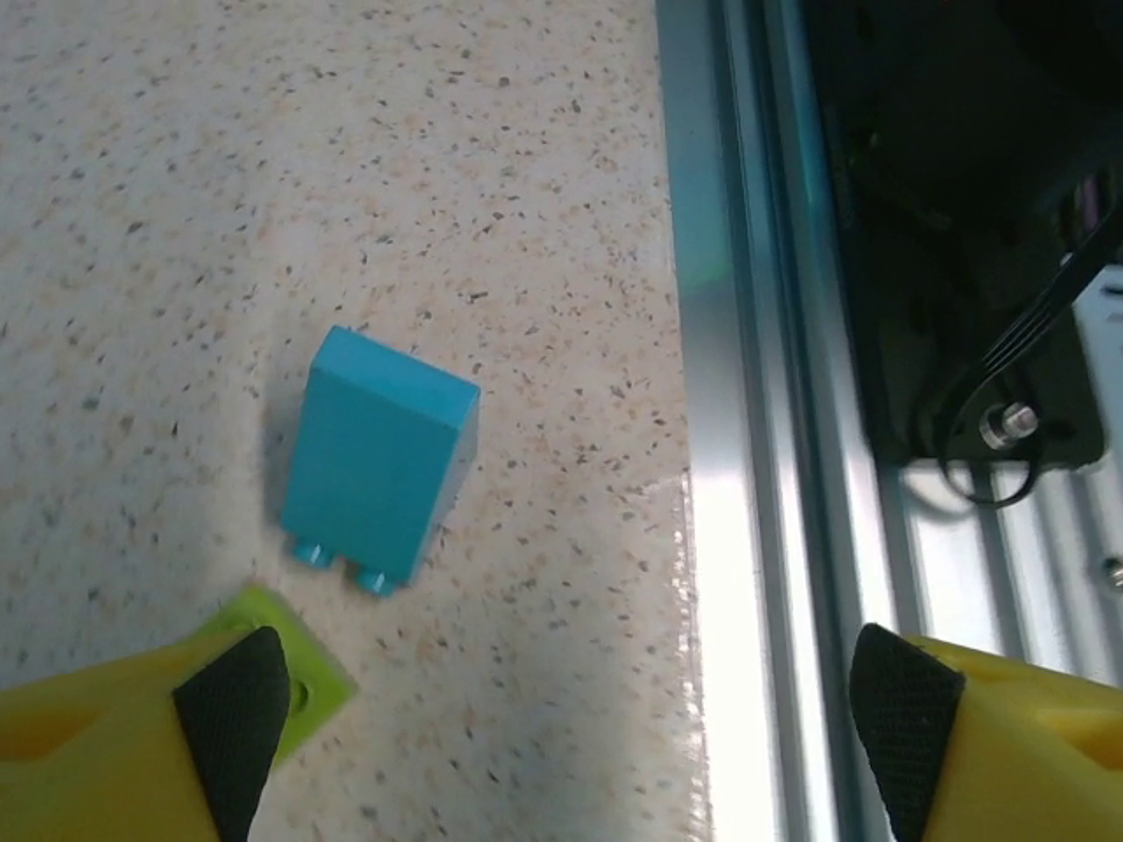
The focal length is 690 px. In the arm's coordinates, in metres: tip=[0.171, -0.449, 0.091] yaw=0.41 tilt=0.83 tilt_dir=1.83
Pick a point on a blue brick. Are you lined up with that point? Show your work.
Blue brick: at (374, 460)
Spot straight below the gripper: (524, 668)
Gap right in the picture ~ -0.033 m
Gap up in the picture ~ 0.039 m
Picture right, in the arm's axes = (cos(yaw), sin(yaw)) = (cos(0.41), sin(0.41)) = (0.917, 0.399)
Picture up, in the arm's axes = (-sin(yaw), cos(yaw)) = (-0.399, 0.917)
Move = gap right * picture right + gap up * picture up = -0.033 * (0.917, 0.399) + 0.039 * (-0.399, 0.917) = (-0.046, 0.023) m
Goal = tip + move = (0.171, -0.449) + (-0.046, 0.023) = (0.125, -0.426) m
Length of the move = sqrt((-0.046)**2 + 0.023**2) = 0.051 m
Lined up (within 0.02 m)? 0.051 >= 0.02, so no
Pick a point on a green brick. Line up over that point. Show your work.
Green brick: at (318, 679)
Spot straight below the gripper: (524, 668)
Gap right in the picture ~ -0.044 m
Gap up in the picture ~ -0.003 m
Picture right, in the arm's axes = (cos(yaw), sin(yaw)) = (cos(0.41), sin(0.41)) = (0.917, 0.399)
Picture up, in the arm's axes = (-sin(yaw), cos(yaw)) = (-0.399, 0.917)
Move = gap right * picture right + gap up * picture up = -0.044 * (0.917, 0.399) + (-0.003) * (-0.399, 0.917) = (-0.039, -0.020) m
Goal = tip + move = (0.171, -0.449) + (-0.039, -0.020) = (0.132, -0.469) m
Length of the move = sqrt((-0.039)**2 + (-0.020)**2) = 0.044 m
Lined up before moving (within 0.02 m)? 0.044 >= 0.02, so no
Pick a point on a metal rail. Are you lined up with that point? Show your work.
Metal rail: at (737, 439)
Spot straight below the gripper: (524, 668)
Gap right in the picture ~ 0.058 m
Gap up in the picture ~ 0.060 m
Picture right, in the arm's axes = (cos(yaw), sin(yaw)) = (cos(0.41), sin(0.41)) = (0.917, 0.399)
Picture up, in the arm's axes = (-sin(yaw), cos(yaw)) = (-0.399, 0.917)
Move = gap right * picture right + gap up * picture up = 0.058 * (0.917, 0.399) + 0.060 * (-0.399, 0.917) = (0.029, 0.078) m
Goal = tip + move = (0.171, -0.449) + (0.029, 0.078) = (0.200, -0.371) m
Length of the move = sqrt(0.029**2 + 0.078**2) = 0.083 m
Lined up (within 0.02 m)? 0.083 >= 0.02, so no
